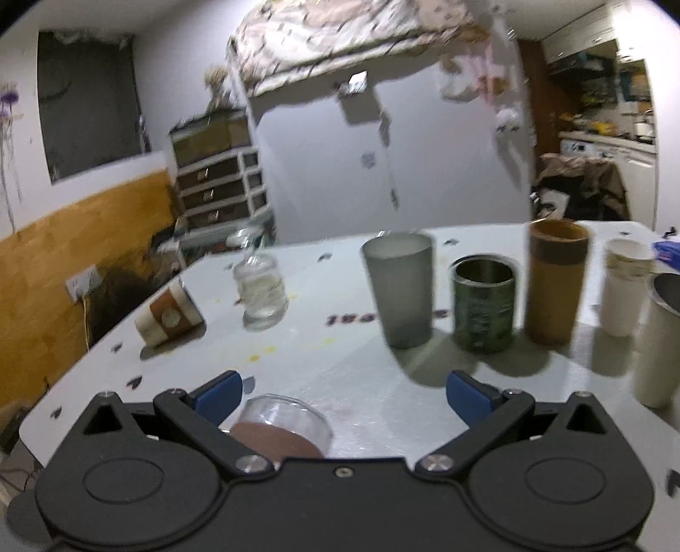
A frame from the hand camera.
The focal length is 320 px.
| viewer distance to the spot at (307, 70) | 100.2 cm |
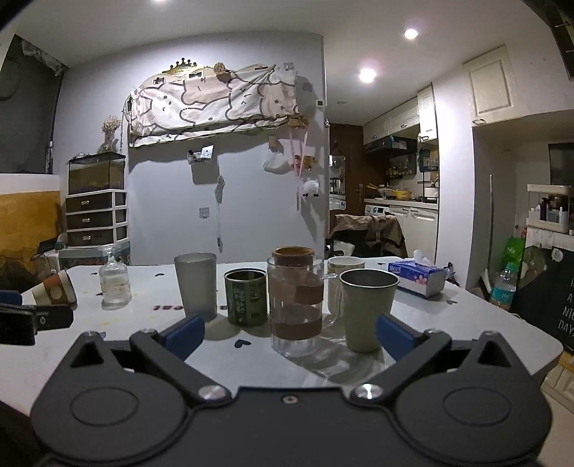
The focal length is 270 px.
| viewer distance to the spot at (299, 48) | 124.6 cm |
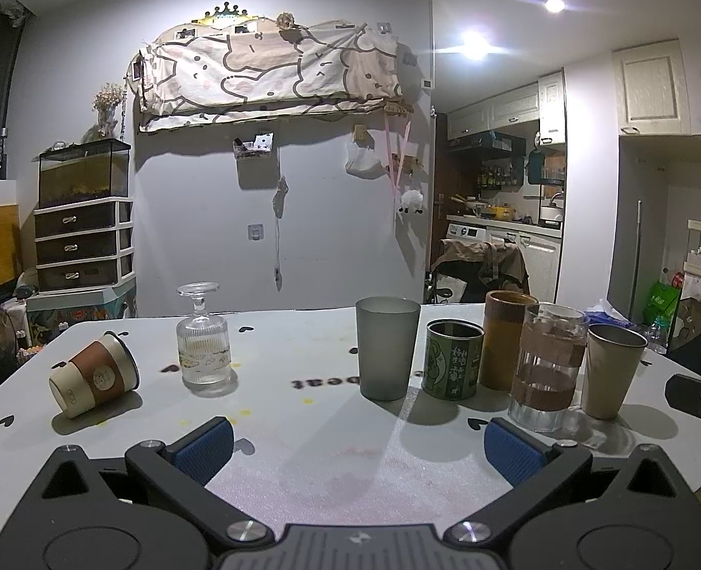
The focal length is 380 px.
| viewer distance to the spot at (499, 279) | 153.7 cm |
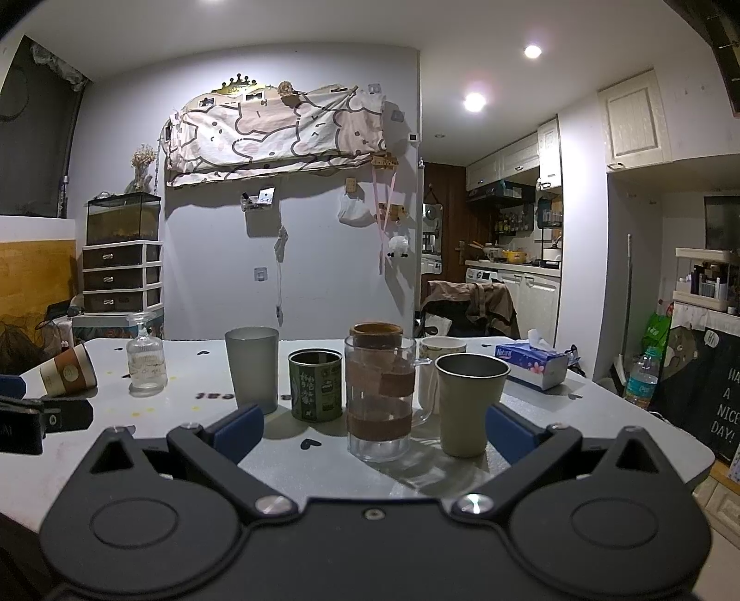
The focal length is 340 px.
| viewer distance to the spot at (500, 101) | 174.1 cm |
